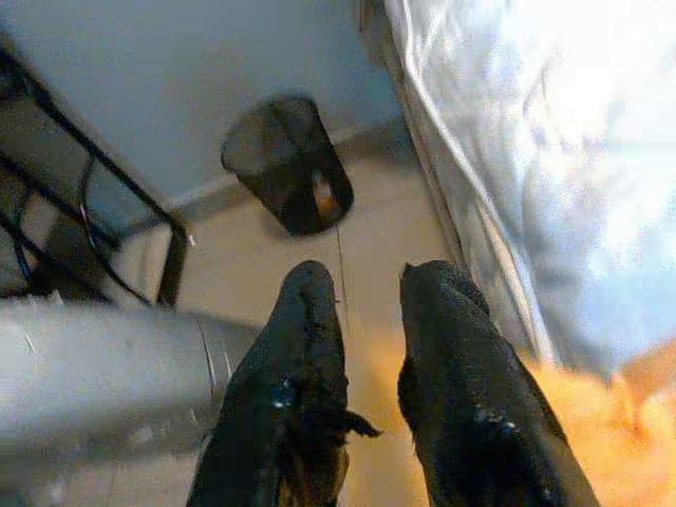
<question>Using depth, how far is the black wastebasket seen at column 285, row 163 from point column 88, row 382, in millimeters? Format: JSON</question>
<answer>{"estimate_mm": 768}</answer>
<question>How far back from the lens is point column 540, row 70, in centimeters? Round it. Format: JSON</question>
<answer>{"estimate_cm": 21}</answer>
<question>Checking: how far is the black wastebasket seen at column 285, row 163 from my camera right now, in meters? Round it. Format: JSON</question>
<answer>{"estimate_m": 0.93}</answer>
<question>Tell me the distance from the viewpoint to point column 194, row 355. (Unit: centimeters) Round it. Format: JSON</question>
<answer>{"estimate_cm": 27}</answer>
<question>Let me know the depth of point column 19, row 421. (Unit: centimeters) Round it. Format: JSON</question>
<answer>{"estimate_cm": 18}</answer>
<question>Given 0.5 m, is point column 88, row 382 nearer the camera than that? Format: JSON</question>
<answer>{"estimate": true}</answer>
